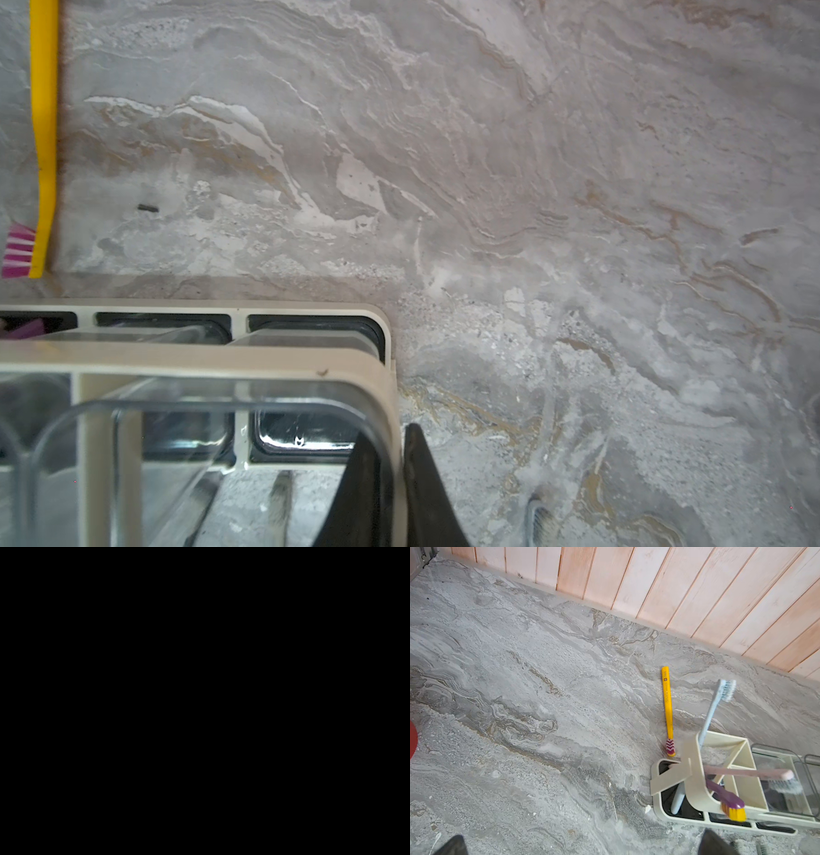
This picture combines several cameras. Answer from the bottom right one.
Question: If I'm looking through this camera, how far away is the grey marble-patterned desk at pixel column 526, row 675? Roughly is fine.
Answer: Roughly 376 millimeters from the viewpoint.

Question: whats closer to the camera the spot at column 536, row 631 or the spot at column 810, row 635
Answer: I'd say the spot at column 536, row 631.

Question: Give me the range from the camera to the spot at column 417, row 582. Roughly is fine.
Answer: The camera is 396 millimeters from the spot at column 417, row 582.

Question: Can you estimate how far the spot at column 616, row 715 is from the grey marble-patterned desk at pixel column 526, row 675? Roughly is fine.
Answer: ~164 millimeters

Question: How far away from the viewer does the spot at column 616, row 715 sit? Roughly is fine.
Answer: It's roughly 398 millimeters from the lens.

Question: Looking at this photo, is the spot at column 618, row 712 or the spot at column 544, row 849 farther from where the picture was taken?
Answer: That would be the spot at column 618, row 712.

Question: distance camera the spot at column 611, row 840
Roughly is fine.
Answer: The depth is 299 millimeters.

